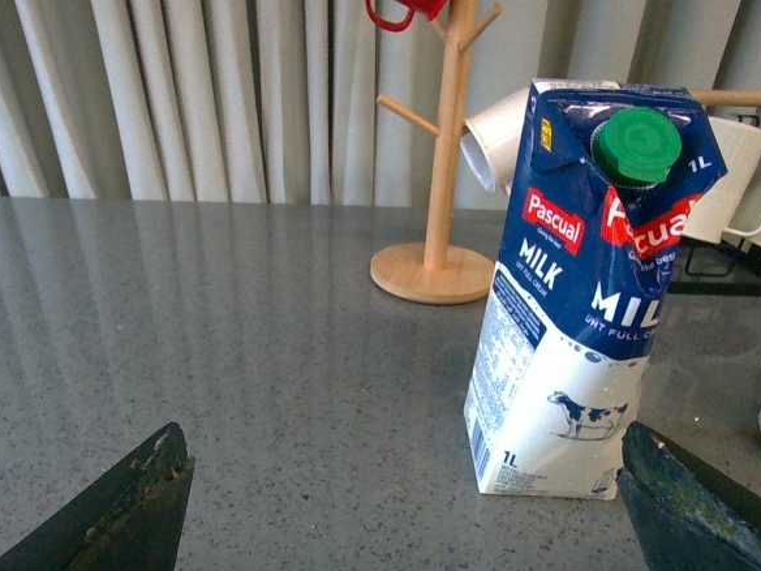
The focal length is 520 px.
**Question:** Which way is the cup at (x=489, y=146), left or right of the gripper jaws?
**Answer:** From what I can see, right.

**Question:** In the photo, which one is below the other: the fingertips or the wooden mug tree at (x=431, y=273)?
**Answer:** The fingertips appear below the wooden mug tree at (x=431, y=273) in the photo.

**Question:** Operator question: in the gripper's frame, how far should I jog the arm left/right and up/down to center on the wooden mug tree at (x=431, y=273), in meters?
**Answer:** You'd move 0.071m to the right and 0.141m down.

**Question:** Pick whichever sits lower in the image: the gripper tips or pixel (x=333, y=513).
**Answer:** Pixel (x=333, y=513) is lower in the image.

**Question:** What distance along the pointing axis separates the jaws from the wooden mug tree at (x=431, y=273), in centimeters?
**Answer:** Close to 37.9cm.

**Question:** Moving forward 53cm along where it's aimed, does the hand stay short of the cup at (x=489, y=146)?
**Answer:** No.

